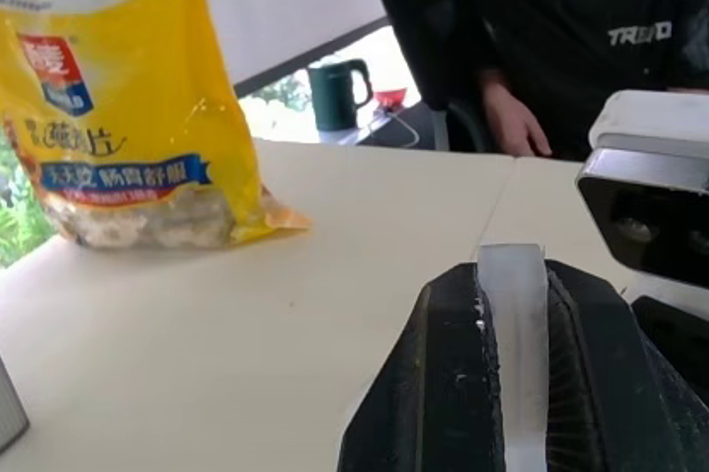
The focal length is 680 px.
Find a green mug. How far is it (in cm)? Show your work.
Location: (336, 108)
Endpoints: (337, 64), (347, 128)
Span in the image = sqrt((347 - 337)^2 + (128 - 64)^2) = 65 px
True span: about 15.1 cm
Depth = focal length * true span / span in the image = 680 * 15.1 / 65 = 158.0 cm
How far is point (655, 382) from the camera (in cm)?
6.9
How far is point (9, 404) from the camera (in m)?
0.385
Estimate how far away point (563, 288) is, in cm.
8.9
